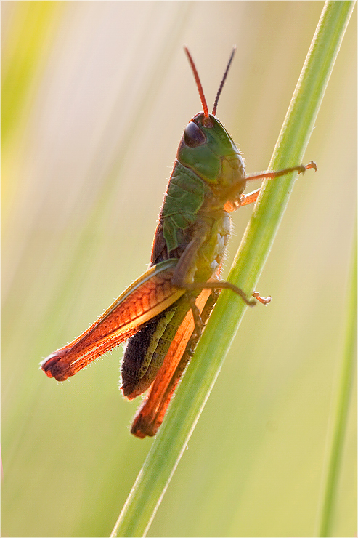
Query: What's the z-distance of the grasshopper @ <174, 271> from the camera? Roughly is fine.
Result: 4 cm
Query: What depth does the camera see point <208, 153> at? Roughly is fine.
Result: 4 cm
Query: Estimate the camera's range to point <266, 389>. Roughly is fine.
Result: 4 cm
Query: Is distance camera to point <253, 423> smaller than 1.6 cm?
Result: No
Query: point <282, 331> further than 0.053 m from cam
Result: No
